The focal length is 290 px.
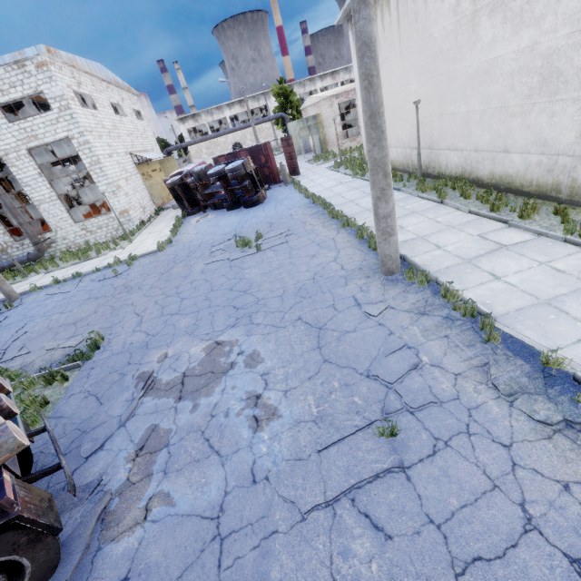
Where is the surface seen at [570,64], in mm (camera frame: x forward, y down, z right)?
(6977, -5418, 6726)

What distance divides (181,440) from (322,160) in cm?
2772

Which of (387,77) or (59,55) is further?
(59,55)

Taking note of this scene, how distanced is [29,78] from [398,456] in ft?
86.4

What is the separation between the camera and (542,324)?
4.84 metres

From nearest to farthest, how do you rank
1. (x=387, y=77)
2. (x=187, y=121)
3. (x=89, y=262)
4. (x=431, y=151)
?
(x=431, y=151), (x=387, y=77), (x=89, y=262), (x=187, y=121)

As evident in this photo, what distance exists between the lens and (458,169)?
1170 cm

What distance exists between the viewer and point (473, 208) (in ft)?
31.2

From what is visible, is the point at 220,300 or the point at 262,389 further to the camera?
the point at 220,300

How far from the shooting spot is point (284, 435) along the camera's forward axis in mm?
4367

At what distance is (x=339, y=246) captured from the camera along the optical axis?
9750 millimetres

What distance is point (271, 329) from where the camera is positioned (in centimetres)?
673

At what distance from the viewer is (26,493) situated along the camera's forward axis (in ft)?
11.4

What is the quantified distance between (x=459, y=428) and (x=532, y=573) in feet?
4.58

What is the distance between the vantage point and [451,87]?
35.2ft

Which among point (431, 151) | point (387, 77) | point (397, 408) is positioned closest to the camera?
point (397, 408)

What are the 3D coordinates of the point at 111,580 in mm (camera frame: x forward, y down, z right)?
(3375, 3370, -2083)

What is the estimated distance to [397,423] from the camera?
4062 millimetres

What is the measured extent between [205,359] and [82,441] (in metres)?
2.56

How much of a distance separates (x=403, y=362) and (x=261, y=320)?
11.6ft

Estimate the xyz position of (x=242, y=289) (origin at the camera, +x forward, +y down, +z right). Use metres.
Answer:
(8.95, -0.04, -1.47)

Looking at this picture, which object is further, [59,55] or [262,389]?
[59,55]

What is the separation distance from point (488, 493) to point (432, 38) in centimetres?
1432
